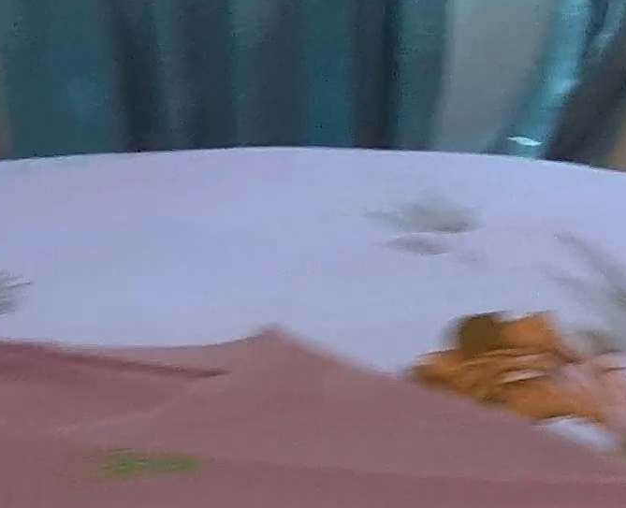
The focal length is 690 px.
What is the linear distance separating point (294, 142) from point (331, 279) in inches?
38.96

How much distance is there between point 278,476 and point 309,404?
1.45 inches

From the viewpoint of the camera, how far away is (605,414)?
0.249 meters

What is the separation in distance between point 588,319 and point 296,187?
0.179 metres

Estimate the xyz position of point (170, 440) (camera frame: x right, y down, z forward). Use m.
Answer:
(-0.046, 0.061, 0.220)

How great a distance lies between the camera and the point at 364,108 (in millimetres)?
1208

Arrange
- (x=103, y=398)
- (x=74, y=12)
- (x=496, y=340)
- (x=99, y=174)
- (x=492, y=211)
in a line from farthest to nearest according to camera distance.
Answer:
(x=74, y=12)
(x=99, y=174)
(x=492, y=211)
(x=496, y=340)
(x=103, y=398)

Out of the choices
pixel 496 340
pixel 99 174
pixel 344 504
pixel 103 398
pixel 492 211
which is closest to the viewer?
pixel 344 504

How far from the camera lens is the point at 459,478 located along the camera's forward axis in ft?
0.695

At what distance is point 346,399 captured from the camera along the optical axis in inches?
9.58

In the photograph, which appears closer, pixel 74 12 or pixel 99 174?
pixel 99 174

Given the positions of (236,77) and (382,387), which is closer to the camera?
(382,387)

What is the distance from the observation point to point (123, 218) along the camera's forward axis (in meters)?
0.375

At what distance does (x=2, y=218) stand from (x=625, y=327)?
33.9 centimetres

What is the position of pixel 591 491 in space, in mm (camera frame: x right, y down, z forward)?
(95, 71, 208)

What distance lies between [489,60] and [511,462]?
113.8 centimetres

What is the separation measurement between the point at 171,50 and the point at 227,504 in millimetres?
1137

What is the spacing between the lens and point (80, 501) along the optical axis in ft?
0.631

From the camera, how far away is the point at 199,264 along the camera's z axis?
1.074 ft

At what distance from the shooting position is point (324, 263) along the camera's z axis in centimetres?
32.8

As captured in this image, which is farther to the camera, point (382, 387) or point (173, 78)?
point (173, 78)

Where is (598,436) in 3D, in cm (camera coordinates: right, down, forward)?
(10.8, 6.0, 23.9)

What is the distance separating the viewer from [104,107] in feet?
4.130
